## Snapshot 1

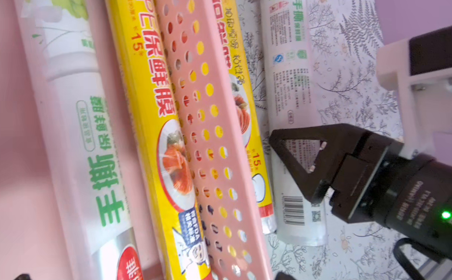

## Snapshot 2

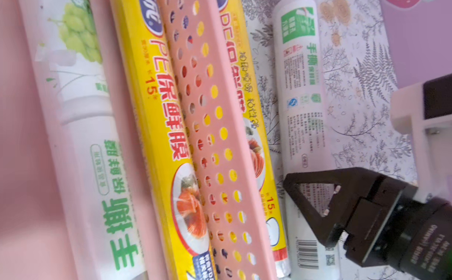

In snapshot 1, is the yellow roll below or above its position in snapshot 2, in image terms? Above.
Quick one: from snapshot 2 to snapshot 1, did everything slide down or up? Up.
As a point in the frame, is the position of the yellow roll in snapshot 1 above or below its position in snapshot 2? Above.
